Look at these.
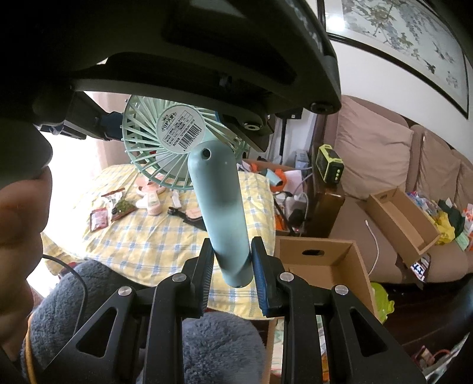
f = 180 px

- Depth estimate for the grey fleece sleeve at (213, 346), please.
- about 146 mm
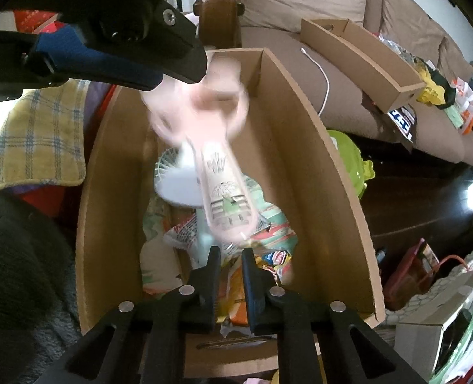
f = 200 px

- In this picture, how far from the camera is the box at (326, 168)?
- about 175 mm
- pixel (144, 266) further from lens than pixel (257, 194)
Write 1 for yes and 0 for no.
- 0
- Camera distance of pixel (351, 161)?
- about 395 mm
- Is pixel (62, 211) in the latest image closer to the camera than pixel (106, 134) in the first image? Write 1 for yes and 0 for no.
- 0
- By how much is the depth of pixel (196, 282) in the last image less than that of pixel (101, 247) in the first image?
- 188 mm
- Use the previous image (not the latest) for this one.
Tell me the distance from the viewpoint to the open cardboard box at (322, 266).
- about 483 mm
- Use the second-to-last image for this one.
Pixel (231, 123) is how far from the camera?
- about 67 mm
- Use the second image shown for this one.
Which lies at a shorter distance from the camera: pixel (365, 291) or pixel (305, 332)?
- pixel (305, 332)
